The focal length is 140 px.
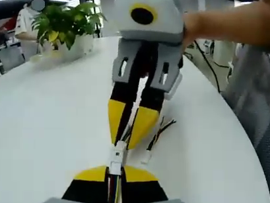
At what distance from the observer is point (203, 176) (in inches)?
5.13

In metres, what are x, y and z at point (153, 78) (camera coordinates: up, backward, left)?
(0.025, -0.152, -0.021)

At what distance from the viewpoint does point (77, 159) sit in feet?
0.51

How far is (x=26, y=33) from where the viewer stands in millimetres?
901

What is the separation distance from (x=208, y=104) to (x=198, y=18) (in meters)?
0.16

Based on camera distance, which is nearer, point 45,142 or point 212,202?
point 212,202

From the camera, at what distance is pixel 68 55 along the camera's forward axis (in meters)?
0.61

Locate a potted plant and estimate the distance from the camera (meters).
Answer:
(65,26), 0.523 meters

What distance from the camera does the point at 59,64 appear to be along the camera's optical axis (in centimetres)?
59.8

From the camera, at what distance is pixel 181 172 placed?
0.14 meters

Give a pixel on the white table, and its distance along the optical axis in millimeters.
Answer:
(19, 135), 182 millimeters

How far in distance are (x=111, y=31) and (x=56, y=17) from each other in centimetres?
477.3

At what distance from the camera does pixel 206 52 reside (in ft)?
12.42

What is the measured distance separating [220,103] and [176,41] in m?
0.19

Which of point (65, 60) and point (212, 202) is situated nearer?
point (212, 202)

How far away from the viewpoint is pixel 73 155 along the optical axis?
0.16m

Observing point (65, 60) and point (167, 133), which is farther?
point (65, 60)

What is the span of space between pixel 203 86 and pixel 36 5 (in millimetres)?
1788

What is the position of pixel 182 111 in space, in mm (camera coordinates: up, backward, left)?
(-18, -240, -85)

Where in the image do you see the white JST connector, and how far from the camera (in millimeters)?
[118, 158], 130 millimeters
